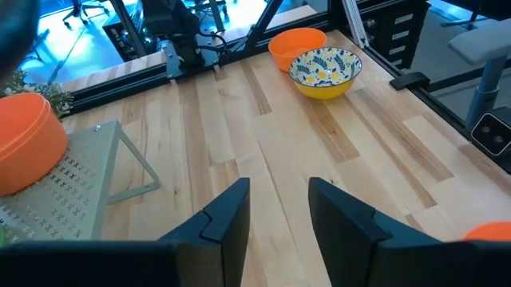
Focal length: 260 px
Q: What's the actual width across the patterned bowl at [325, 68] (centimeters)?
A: 11.6 centimeters
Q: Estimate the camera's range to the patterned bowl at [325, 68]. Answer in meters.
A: Its depth is about 0.487 meters.
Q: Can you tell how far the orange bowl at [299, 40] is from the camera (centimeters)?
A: 57.2 centimeters.
